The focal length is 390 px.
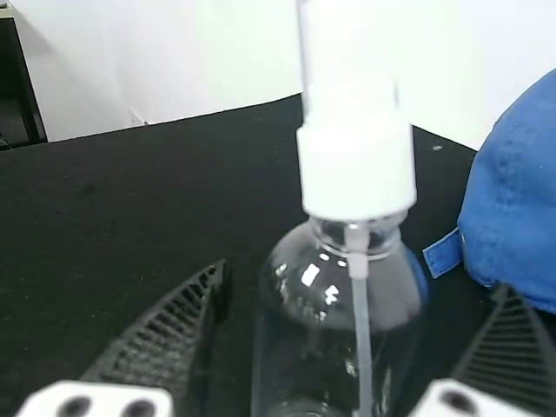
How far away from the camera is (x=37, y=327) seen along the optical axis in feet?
0.632

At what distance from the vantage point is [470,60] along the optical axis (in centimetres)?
39.0

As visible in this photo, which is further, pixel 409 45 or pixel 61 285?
pixel 409 45

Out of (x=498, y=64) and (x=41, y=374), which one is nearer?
(x=41, y=374)

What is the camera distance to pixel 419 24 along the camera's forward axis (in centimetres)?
41.9

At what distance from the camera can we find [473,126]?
0.413 metres

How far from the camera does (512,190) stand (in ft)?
0.678

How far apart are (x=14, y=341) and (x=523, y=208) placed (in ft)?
0.846

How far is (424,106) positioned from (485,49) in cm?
8.7

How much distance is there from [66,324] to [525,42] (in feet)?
1.352

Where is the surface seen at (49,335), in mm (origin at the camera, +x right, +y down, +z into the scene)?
(-107, 62, 189)

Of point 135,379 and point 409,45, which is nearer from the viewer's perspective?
point 135,379

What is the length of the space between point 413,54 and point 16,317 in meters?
0.431

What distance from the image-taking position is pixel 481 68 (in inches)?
15.13

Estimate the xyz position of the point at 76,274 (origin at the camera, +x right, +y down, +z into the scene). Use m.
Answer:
(-0.110, 0.038, 0.221)

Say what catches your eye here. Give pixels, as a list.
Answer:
- capped spray bottle (343, 304)

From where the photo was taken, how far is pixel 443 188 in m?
0.321

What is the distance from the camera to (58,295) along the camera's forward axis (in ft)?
0.683
